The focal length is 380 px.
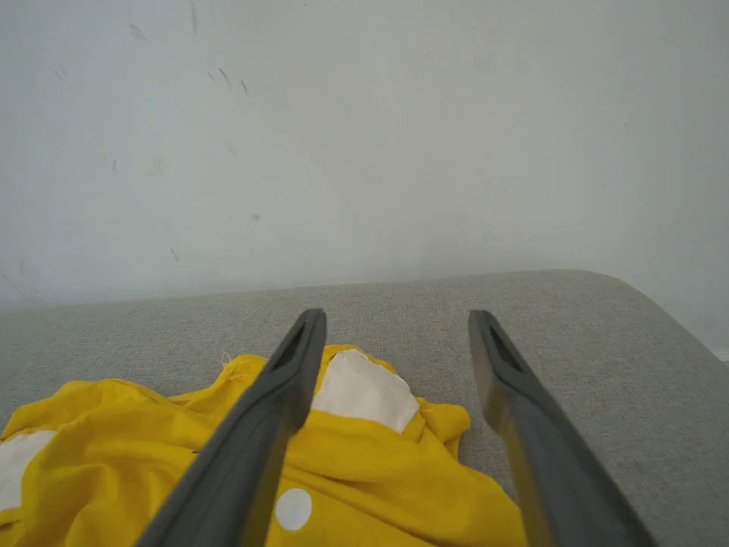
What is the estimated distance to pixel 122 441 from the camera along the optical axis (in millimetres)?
228

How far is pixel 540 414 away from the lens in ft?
0.233

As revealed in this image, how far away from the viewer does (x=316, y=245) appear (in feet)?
1.689

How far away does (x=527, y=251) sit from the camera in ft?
1.654

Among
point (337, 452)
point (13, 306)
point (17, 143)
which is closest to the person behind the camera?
point (337, 452)

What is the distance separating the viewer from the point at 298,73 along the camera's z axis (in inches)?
16.06

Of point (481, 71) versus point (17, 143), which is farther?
point (17, 143)

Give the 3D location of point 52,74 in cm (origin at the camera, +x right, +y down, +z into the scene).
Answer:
(-34.0, -21.7, 42.2)

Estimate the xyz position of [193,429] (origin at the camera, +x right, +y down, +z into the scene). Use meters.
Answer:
(-0.102, 0.093, 0.232)

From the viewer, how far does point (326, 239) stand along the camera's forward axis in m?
0.510

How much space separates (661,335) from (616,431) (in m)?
0.137

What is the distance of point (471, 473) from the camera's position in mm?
190

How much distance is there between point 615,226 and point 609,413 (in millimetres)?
331

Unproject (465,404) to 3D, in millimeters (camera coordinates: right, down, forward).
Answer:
(71, 92, 260)

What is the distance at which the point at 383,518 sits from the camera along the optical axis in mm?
177

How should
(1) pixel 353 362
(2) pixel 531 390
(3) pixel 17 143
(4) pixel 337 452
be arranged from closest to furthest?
1. (2) pixel 531 390
2. (4) pixel 337 452
3. (1) pixel 353 362
4. (3) pixel 17 143

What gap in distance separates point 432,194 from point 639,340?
0.275 m

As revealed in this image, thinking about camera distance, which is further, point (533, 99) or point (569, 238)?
point (569, 238)

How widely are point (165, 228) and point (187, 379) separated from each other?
275 mm

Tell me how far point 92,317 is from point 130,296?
0.158 metres

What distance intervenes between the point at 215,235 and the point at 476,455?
42.5 centimetres

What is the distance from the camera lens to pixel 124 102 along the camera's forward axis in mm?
434

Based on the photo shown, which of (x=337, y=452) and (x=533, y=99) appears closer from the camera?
(x=337, y=452)
